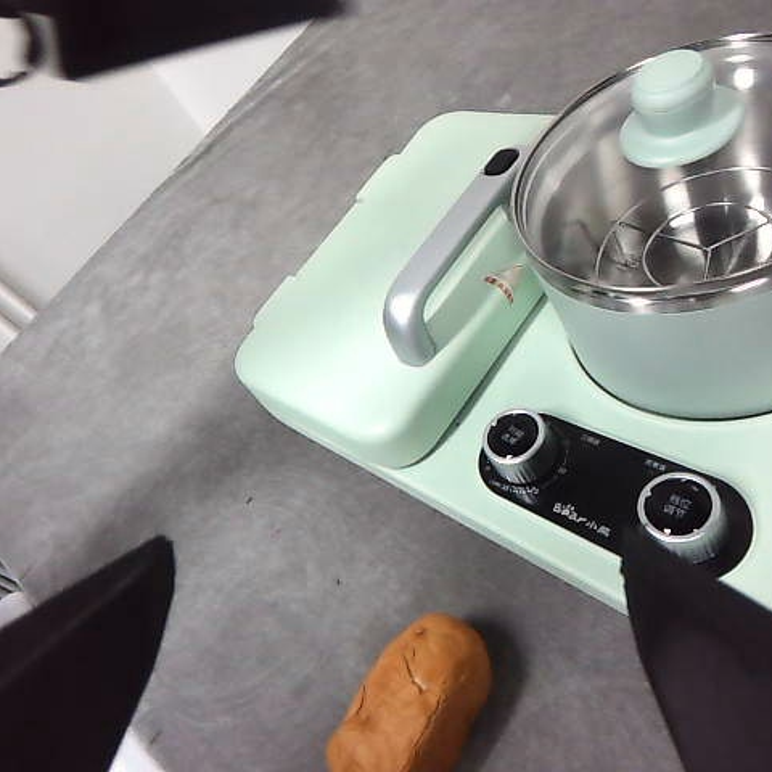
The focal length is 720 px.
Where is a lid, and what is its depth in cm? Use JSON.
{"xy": [703, 177], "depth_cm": 32.5}
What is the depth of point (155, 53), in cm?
26.9
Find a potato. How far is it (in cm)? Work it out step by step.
Location: (418, 700)
Edge pixels: (365, 678), (466, 735)
Apparent size = sqrt((466 - 365)**2 + (735 - 678)**2) = 116 px
Actual size ~ 5.5 cm
Depth = focal length * actual size / apparent size = 720 * 5.5 / 116 = 34.1 cm
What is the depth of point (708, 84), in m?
0.28
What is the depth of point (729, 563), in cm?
29.6
